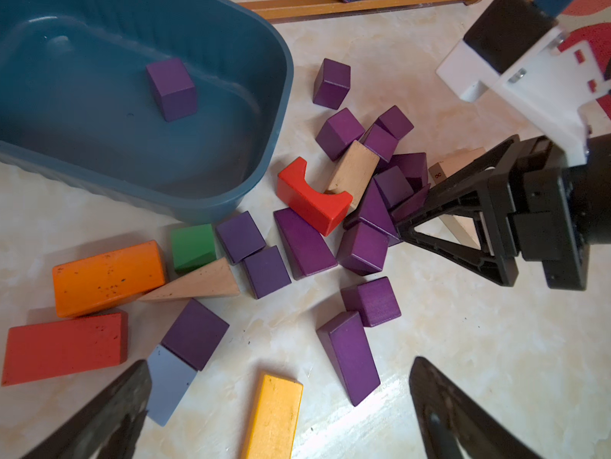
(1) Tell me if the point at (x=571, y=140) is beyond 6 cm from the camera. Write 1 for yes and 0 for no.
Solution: 1
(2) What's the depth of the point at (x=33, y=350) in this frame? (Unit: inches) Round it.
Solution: approximately 5 in
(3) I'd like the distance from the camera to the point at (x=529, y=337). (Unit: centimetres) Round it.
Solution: approximately 28 cm
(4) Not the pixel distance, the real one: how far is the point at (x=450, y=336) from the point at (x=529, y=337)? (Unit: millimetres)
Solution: approximately 91 mm
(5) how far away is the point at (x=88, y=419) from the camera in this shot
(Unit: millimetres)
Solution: approximately 63 mm
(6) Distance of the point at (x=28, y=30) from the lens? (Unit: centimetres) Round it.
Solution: approximately 19 cm
